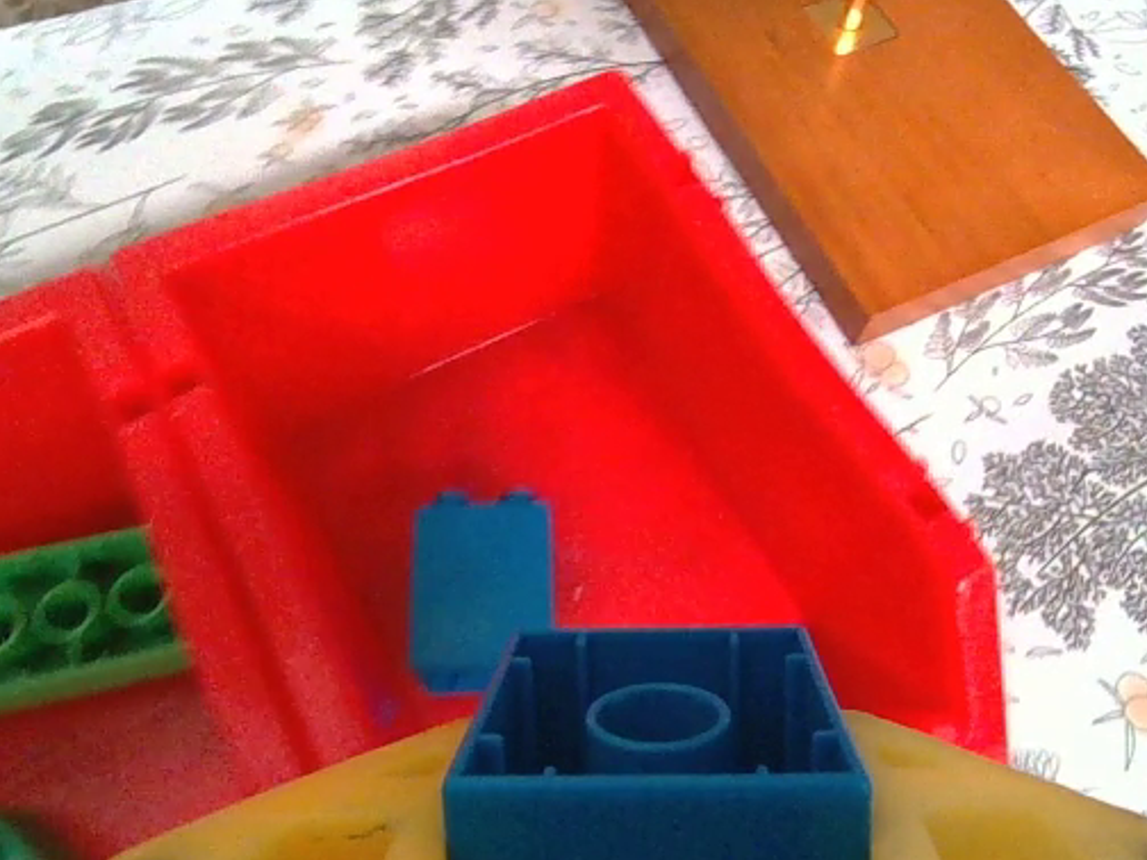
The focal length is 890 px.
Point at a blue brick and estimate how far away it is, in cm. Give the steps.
Position in the image: (652, 824)
Edges: (444, 805), (870, 805)
Size in pixels = 870 - 444 = 426 px
True size ≈ 3.2 cm
Depth = focal length * true size / size in pixels = 890 * 3.2 / 426 = 6.7 cm
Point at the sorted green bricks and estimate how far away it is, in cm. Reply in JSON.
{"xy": [42, 619], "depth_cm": 19.9}
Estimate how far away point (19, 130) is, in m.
0.284
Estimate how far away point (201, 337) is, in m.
0.188
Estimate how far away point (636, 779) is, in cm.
6.9
